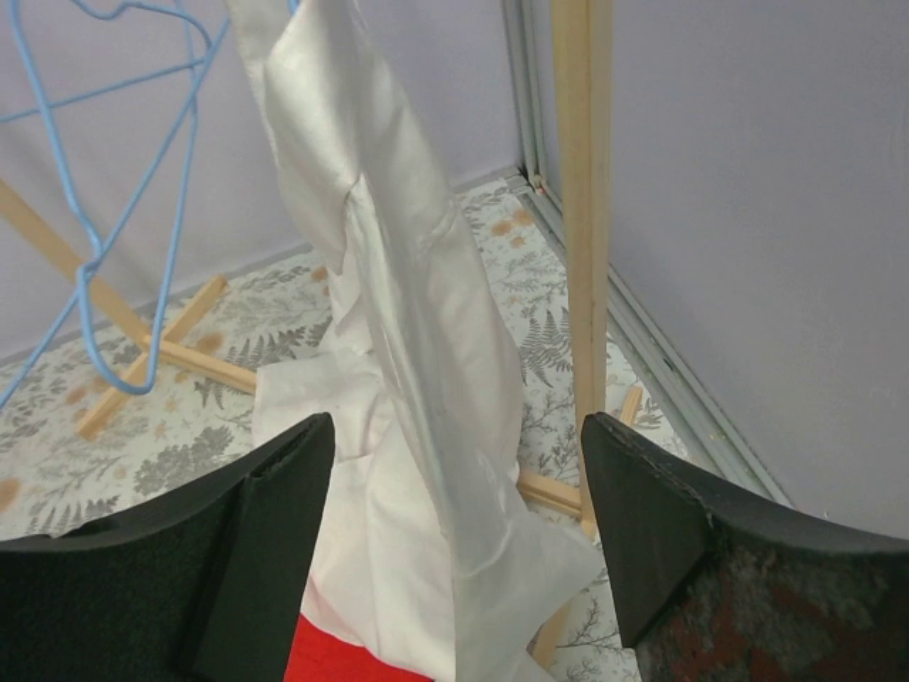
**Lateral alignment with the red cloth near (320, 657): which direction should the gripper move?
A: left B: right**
A

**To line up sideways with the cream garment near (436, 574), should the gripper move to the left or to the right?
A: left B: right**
A

